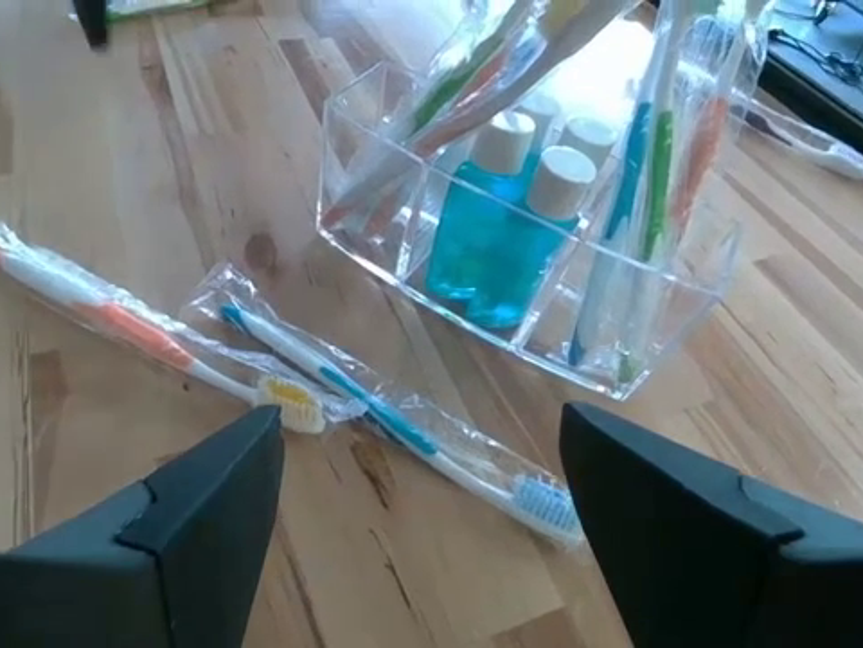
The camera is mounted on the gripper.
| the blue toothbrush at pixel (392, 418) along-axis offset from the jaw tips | 0.12 metres |
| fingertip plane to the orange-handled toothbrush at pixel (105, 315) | 0.15 metres |
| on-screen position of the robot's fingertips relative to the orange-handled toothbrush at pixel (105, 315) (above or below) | below |
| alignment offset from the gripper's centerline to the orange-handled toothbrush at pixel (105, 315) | left: 0.13 metres and down: 0.03 metres |
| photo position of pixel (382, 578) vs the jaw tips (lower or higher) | lower |
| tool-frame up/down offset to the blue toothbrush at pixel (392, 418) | down: 0.07 metres |
